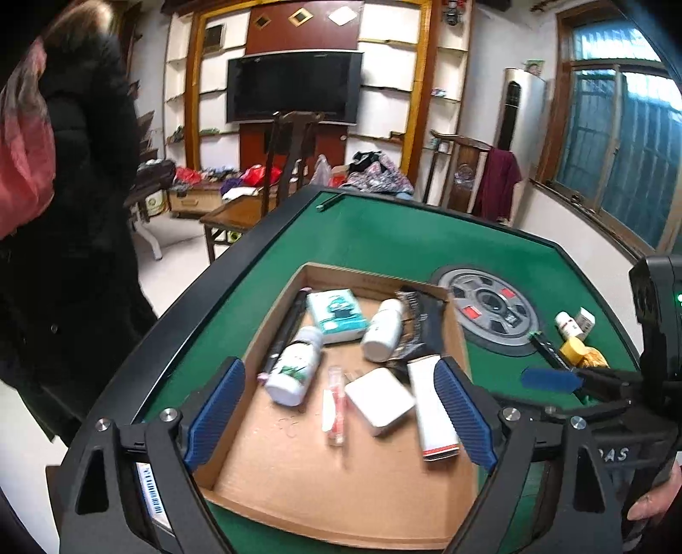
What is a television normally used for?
It is used for watching shows, films and other video.

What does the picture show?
A gripper is held over an open cardboard box of bottles and small packages on a green-topped table in a living room.

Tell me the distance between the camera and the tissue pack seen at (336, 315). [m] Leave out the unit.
0.294

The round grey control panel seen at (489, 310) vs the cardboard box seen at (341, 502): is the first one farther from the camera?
yes

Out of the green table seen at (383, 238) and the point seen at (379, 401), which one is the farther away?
green table

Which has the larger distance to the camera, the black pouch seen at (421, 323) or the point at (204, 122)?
point at (204, 122)

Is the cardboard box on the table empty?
No, it has several items in it.

